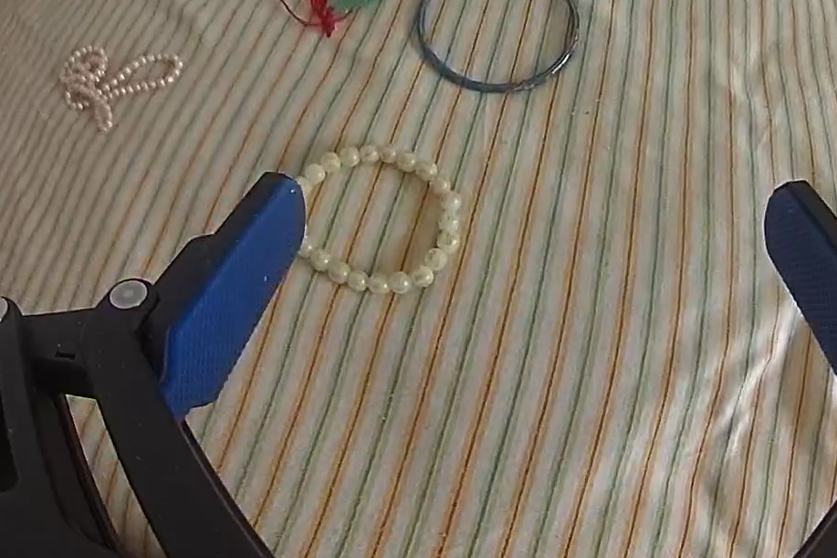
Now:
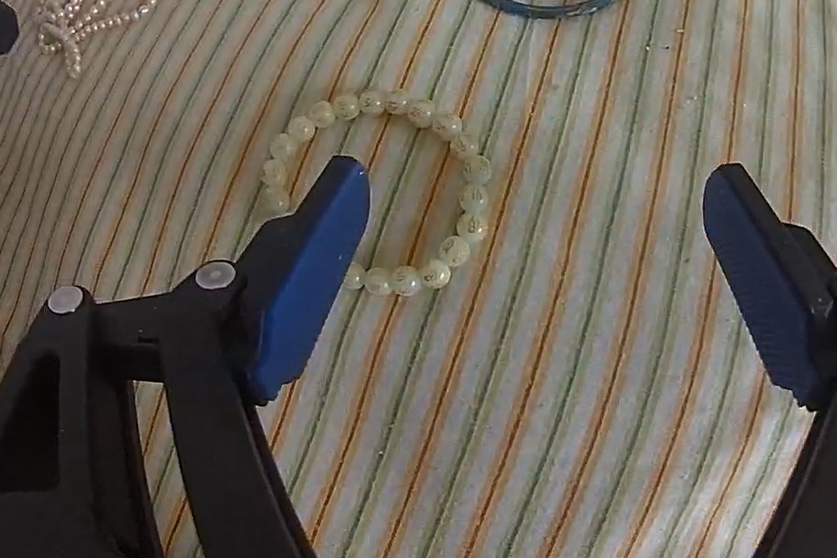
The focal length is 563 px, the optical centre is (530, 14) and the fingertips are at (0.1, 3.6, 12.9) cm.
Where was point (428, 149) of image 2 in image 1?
[413, 187]
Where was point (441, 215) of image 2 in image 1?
[425, 233]
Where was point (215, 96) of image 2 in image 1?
[239, 149]
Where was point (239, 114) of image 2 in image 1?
[260, 163]
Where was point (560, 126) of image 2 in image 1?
[510, 169]
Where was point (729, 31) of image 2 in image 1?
[635, 99]
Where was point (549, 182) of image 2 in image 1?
[502, 208]
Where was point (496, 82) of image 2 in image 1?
[461, 138]
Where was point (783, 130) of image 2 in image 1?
[677, 168]
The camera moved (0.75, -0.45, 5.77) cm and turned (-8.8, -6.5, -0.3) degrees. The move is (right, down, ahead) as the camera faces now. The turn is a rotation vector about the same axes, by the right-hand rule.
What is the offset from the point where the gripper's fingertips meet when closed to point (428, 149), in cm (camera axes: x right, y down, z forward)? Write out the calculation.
Same point in image 1: (413, 187)
Lens distortion: too large to triangulate
Depth by eye ~ 14.7 cm
Right of the camera ~ -2.8 cm
Down from the camera ~ 3.7 cm
From the fingertips = (right, down, depth) - fingertips = (-2.8, 3.7, 14.7) - (0.1, 3.6, 12.9) = (-2.9, 0.1, 1.8) cm
If I closed now, would that point be between the fingertips? no
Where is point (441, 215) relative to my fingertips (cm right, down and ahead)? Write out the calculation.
Same point in image 1: (425, 233)
Lens distortion: too large to triangulate
Depth by eye ~ 13.8 cm
Right of the camera ~ -2.3 cm
Down from the camera ~ 5.2 cm
From the fingertips = (right, down, depth) - fingertips = (-2.3, 5.2, 13.8) - (0.1, 3.6, 12.9) = (-2.4, 1.6, 0.9) cm
If I closed now, would that point be between the fingertips? maybe
